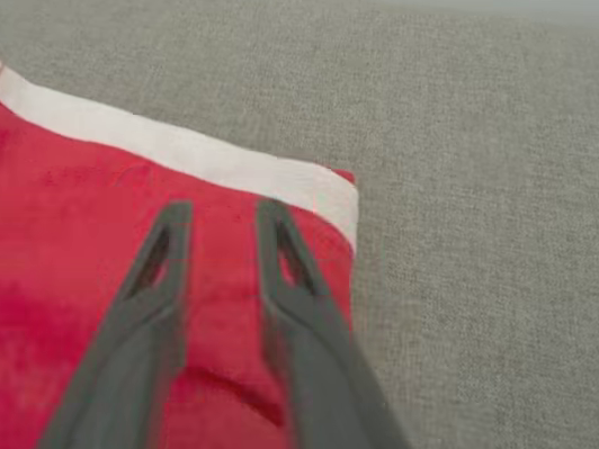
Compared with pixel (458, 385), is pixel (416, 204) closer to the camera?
no

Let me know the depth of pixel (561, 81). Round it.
Depth: 26 cm.

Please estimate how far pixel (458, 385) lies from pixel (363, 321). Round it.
The distance is about 3 cm.

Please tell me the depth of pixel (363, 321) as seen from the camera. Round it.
18 cm, roughly.

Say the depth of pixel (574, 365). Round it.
I'd say 18 cm.

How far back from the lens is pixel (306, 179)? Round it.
Its depth is about 19 cm.

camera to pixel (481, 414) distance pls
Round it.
17 cm or so.

